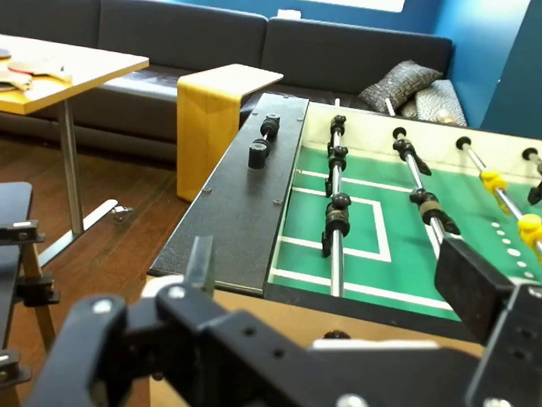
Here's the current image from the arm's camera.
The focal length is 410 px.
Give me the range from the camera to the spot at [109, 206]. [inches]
79.4
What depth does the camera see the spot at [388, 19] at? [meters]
3.640
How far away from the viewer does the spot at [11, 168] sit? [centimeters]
235.4
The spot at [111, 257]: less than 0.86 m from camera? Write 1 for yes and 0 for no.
0
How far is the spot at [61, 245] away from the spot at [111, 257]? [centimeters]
29.7
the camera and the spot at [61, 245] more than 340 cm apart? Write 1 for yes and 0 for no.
0
